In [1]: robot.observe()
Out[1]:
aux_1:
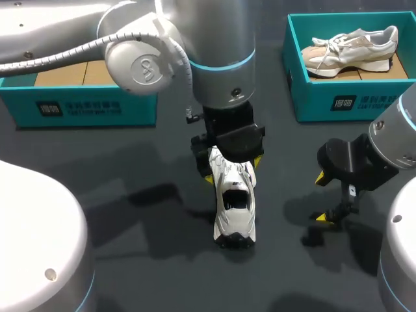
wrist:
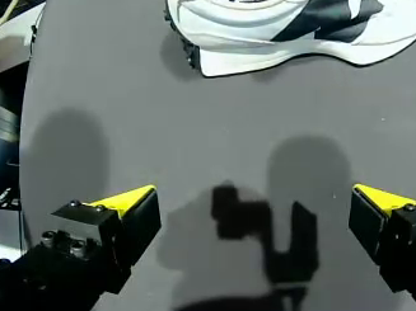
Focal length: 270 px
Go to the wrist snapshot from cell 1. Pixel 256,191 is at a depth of 9.1 inches.
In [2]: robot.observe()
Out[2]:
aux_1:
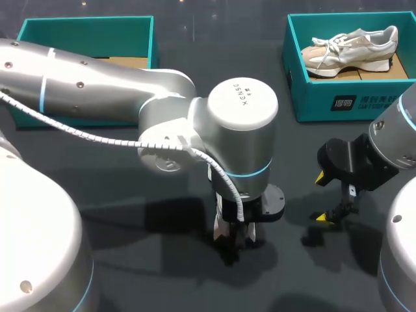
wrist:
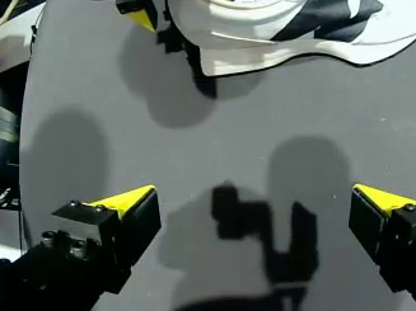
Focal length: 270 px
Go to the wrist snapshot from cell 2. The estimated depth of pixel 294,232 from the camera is 8.6 inches.
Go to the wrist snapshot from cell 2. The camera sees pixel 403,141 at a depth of 8.2 inches.
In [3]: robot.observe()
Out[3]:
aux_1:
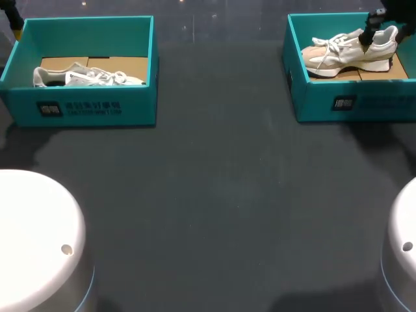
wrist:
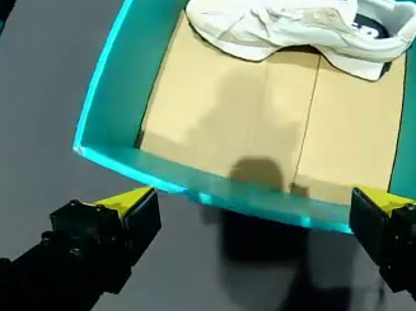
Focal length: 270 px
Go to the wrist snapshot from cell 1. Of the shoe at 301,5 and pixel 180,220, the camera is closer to the shoe at 301,5.
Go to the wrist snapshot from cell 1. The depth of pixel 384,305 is 7.4 inches.
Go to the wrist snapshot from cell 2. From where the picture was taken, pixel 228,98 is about 9.8 inches away.
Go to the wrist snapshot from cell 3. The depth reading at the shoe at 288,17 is 9.4 inches.
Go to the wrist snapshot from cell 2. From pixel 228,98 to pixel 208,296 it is 7.4 inches.
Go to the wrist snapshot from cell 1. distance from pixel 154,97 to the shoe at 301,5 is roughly 6.4 inches
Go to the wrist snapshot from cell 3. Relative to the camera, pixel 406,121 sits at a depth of 11.7 inches.
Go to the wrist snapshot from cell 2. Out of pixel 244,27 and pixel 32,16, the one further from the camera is pixel 32,16.
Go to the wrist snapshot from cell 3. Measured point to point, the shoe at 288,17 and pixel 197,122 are 6.7 inches apart.
